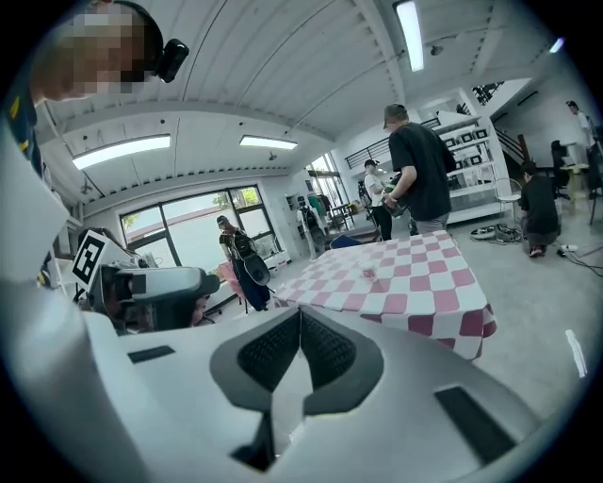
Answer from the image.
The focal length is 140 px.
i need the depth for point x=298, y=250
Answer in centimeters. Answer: 380
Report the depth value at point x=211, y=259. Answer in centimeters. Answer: 301
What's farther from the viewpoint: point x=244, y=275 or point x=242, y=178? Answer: point x=242, y=178
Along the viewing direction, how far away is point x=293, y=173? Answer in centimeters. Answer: 451
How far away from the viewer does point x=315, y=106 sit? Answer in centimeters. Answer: 197
